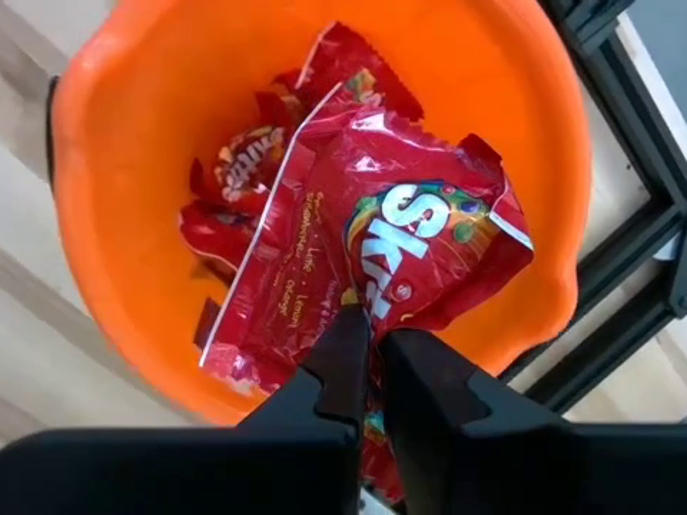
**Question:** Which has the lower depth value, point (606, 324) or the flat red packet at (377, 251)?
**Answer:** The flat red packet at (377, 251)

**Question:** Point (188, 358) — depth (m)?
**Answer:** 0.159 metres

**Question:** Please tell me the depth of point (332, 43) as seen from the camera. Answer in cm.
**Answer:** 19.3 centimetres

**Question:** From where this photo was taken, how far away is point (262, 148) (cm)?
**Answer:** 22.2 centimetres

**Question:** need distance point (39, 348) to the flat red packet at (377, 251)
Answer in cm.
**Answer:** 25.6 centimetres

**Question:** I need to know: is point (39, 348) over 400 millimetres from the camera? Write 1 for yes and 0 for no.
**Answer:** 0

